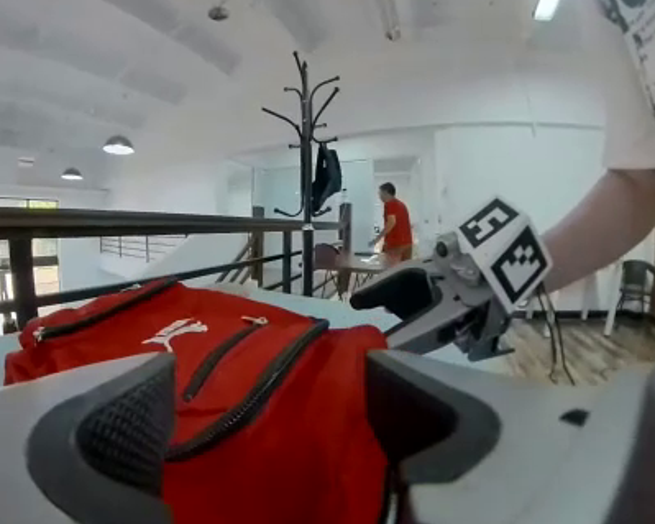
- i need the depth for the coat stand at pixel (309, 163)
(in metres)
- 1.054 metres.
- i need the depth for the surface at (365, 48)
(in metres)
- 2.730 metres.
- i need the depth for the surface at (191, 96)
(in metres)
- 3.621 metres.
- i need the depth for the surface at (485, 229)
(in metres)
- 0.238 metres.
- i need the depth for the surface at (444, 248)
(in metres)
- 0.277 metres.
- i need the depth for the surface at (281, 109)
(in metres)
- 3.230 metres.
